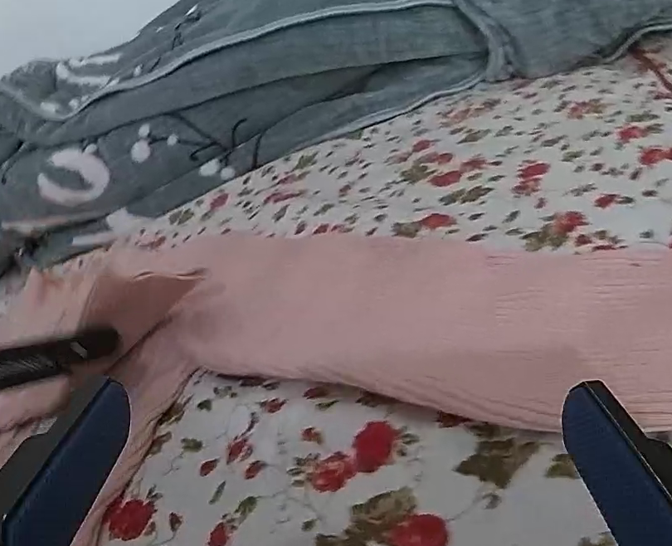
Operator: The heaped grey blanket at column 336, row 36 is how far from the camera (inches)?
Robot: 17.3 inches
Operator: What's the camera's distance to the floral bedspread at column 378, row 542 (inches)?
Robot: 5.6 inches
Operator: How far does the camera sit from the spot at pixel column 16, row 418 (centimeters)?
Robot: 28.6 centimeters
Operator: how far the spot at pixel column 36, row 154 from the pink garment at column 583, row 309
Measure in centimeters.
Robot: 59.5 centimeters
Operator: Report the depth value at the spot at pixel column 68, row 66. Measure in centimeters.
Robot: 66.1 centimeters
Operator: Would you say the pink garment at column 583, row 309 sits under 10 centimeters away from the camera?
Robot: No
